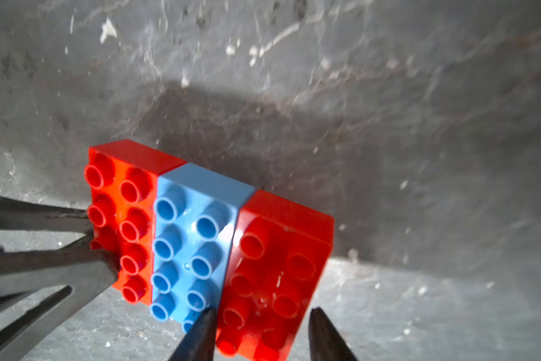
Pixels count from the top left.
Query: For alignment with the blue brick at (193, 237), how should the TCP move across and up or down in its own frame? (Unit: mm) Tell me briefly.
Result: Move 28 mm to the left and 34 mm up.
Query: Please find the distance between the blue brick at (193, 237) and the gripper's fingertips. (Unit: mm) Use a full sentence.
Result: The gap between the jaw tips and the blue brick at (193, 237) is about 44 mm.
